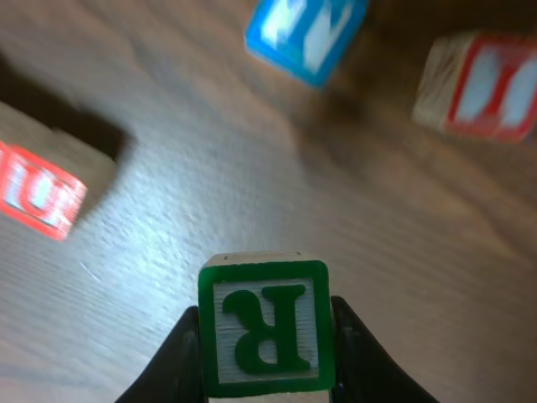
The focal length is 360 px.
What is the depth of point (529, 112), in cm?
12.1
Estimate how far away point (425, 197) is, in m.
0.164
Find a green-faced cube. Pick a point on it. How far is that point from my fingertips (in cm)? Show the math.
Where the fingertips would meet: at (254, 333), depth ~ 9.5 cm
Green-faced cube: at (264, 296), depth ~ 8.1 cm
Ahead = object depth - fingertip depth = 8.1 - 9.5 = -1.4 cm
Right of the fingertips ~ 0.2 cm
Down from the fingertips ~ -1.3 cm
Distance = sqrt(ahead**2 + right**2 + down**2) = sqrt((-1.4)**2 + 0.2**2 + (-1.3)**2) = 1.9 cm
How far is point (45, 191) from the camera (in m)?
0.140
